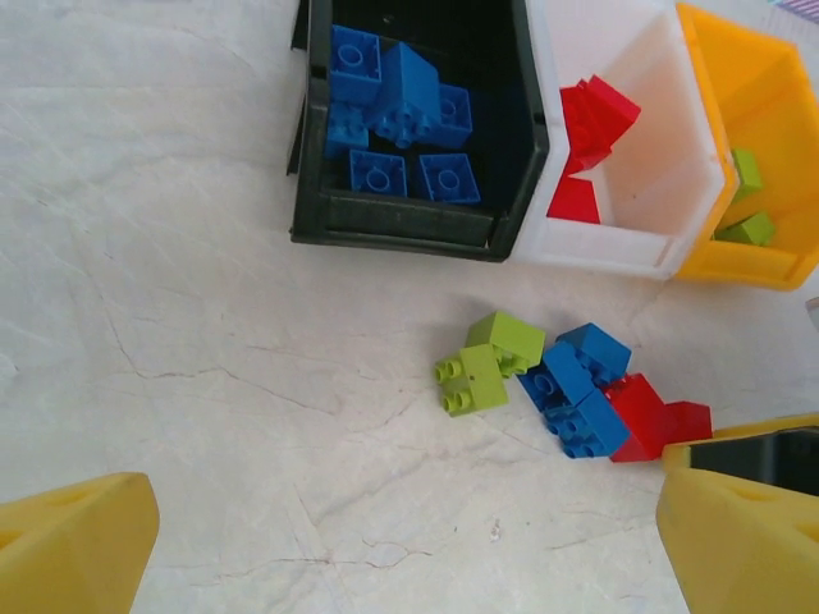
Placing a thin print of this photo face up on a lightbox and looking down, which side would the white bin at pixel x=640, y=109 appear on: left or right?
right

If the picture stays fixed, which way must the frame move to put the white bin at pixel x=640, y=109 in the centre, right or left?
right

